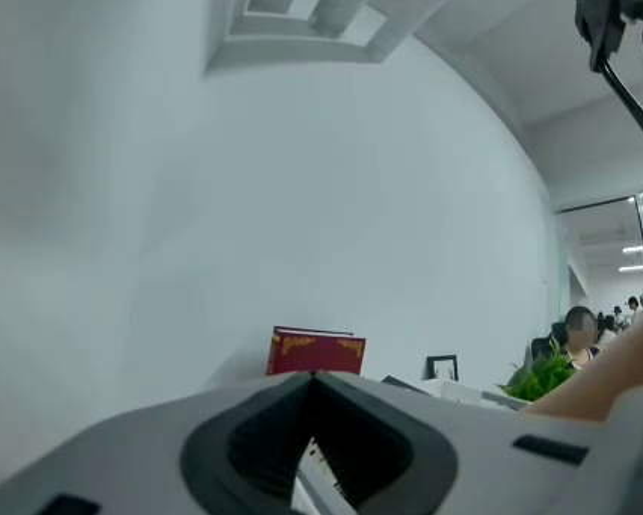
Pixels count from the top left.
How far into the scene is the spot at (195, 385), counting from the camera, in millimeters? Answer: 379 mm
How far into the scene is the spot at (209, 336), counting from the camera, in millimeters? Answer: 407 mm
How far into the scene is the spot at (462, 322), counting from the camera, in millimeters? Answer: 713 mm
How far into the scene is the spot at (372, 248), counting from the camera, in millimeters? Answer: 591 mm
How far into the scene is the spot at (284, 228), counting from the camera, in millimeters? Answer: 502 mm
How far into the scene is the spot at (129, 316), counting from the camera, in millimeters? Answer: 345 mm
